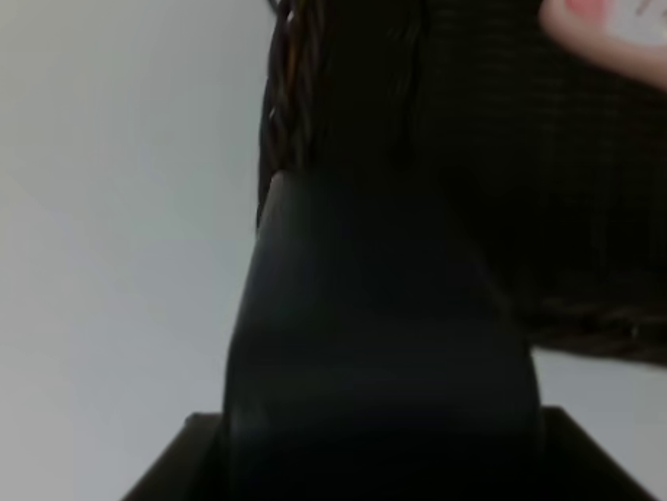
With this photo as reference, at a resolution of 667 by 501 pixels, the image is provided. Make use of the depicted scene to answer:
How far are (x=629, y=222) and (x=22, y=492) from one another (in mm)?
258

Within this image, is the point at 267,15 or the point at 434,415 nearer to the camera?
the point at 434,415

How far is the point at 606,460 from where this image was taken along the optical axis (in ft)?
0.334

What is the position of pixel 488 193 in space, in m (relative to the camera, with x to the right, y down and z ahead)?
(0.059, -0.022, 0.335)

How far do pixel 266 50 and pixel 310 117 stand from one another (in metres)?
0.089

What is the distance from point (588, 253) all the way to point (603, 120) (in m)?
0.052

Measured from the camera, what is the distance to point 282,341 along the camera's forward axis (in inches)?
3.76

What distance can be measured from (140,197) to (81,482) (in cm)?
11.5

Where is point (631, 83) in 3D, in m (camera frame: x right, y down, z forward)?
(0.113, -0.063, 0.334)

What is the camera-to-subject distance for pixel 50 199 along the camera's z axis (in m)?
0.366

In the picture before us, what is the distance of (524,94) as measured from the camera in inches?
13.33

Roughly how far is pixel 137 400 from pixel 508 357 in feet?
0.929

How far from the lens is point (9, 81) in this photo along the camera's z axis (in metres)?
0.370

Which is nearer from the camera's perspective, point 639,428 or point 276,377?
point 276,377

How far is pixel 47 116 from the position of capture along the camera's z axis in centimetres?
36.7

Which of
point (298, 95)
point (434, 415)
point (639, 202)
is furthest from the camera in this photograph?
point (639, 202)

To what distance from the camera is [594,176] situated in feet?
1.087

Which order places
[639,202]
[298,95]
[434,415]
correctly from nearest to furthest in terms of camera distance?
[434,415], [298,95], [639,202]

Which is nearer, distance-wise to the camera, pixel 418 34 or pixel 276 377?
pixel 276 377

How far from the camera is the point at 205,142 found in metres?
0.358

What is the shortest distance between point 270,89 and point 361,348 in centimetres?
19.5

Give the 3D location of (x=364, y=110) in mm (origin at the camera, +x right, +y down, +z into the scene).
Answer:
(11, -51, 321)

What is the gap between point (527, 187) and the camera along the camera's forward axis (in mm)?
333
